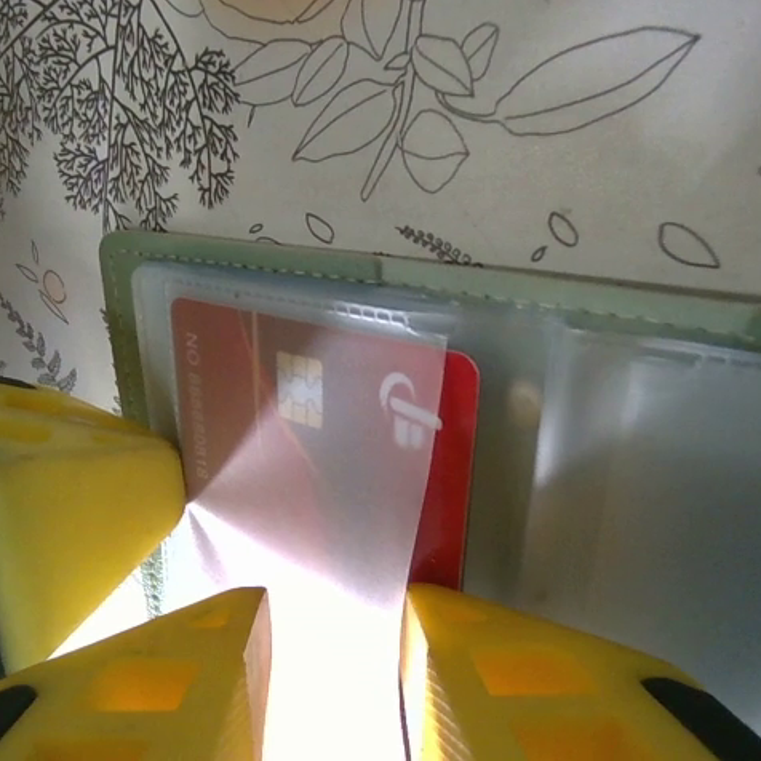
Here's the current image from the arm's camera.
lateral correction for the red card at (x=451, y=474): Right
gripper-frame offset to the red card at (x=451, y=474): 1.6 cm right, 2.2 cm up, 0.5 cm forward
